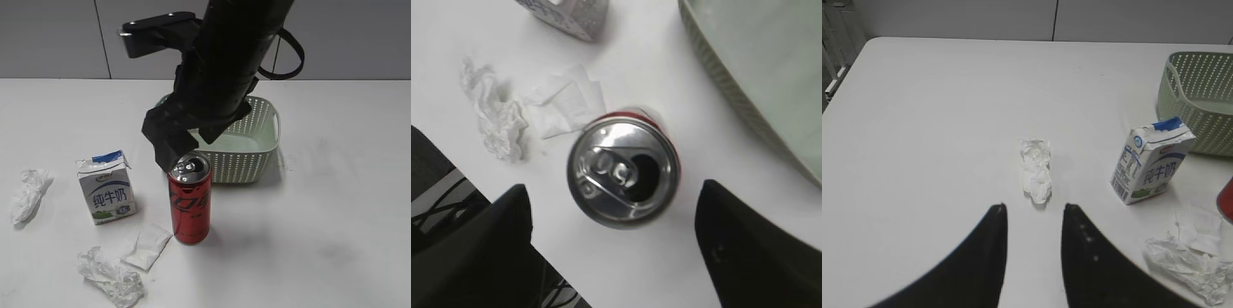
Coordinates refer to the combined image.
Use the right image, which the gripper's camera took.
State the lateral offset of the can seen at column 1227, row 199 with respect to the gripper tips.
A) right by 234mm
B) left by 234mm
A) right by 234mm
